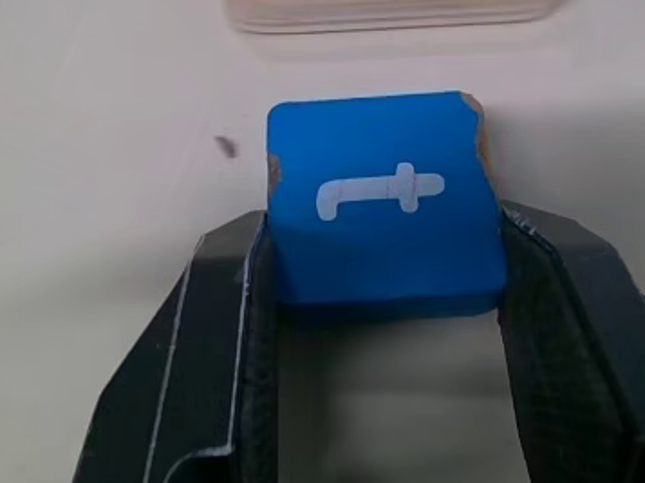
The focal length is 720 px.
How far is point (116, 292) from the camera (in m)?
0.10
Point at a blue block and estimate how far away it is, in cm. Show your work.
Location: (383, 203)
Edges: (269, 215), (496, 200)
Size in the image = sqrt((496 - 269)**2 + (215 - 200)**2) = 227 px
True size ~ 3.0 cm
Depth = focal length * true size / size in the image = 720 * 3.0 / 227 = 9.5 cm
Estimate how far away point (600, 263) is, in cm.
7.5
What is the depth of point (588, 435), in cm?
6.6
